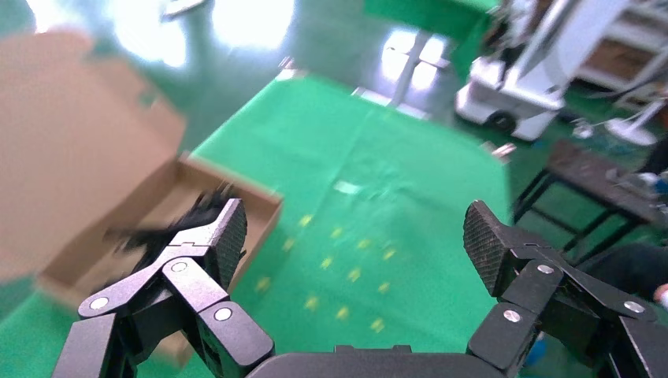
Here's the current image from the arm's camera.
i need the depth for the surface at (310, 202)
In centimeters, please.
58.2 cm

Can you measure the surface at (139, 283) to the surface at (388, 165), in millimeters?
622 mm

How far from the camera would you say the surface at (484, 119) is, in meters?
2.332 m

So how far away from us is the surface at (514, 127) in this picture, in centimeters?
228.4 cm

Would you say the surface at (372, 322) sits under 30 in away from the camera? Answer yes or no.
yes

